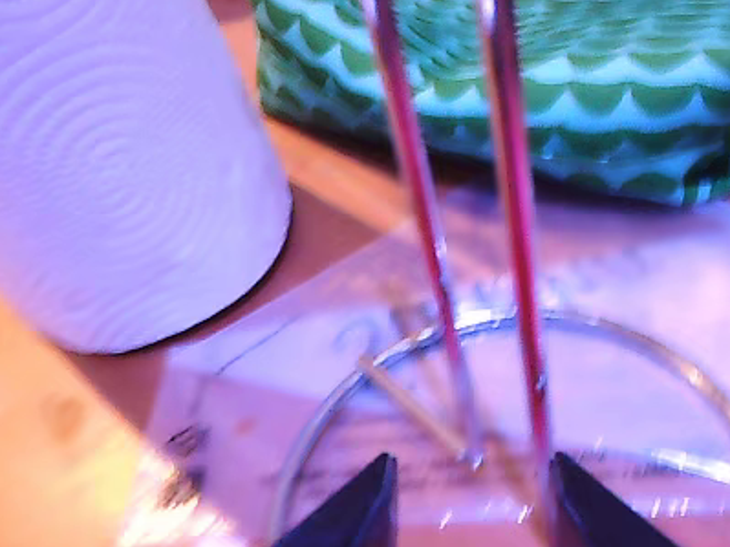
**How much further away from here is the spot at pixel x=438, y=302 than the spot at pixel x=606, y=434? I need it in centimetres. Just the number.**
4.0

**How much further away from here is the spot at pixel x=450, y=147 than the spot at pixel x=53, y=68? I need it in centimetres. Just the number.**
7.7

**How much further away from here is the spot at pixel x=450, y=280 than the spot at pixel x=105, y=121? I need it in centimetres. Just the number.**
5.3

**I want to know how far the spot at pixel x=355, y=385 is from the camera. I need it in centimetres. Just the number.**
25.9

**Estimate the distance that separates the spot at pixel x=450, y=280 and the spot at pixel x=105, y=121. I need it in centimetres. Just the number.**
11.7

